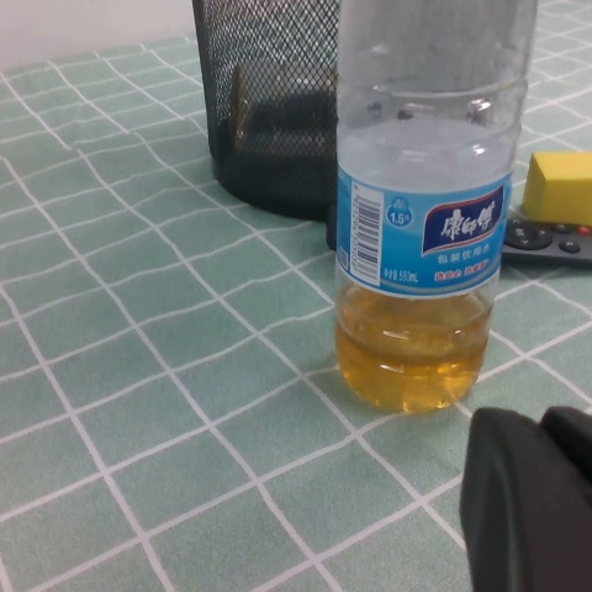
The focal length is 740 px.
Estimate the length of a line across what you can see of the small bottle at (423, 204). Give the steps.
Real size ≈ 6.0 cm
Endpoints: (338, 203), (507, 206)
Size in pixels = √((507 - 338)² + (206 - 203)²) = 169 px
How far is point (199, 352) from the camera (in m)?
0.361
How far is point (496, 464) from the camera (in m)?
0.098
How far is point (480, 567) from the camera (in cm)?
10.5
